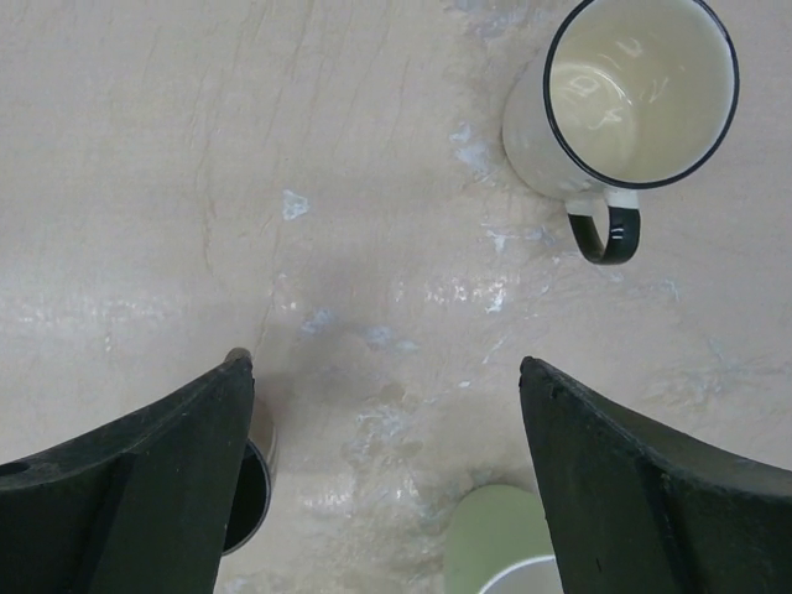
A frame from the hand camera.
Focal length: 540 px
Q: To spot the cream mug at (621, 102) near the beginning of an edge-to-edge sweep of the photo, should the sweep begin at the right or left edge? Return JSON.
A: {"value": "right"}
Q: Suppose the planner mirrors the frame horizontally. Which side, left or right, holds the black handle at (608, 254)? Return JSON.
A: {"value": "left"}
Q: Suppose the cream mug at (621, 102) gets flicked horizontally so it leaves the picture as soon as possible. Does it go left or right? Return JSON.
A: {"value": "right"}
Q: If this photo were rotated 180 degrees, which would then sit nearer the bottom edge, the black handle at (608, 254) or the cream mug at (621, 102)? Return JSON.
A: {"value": "the cream mug"}
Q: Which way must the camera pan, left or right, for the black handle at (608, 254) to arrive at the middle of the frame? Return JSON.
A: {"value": "right"}
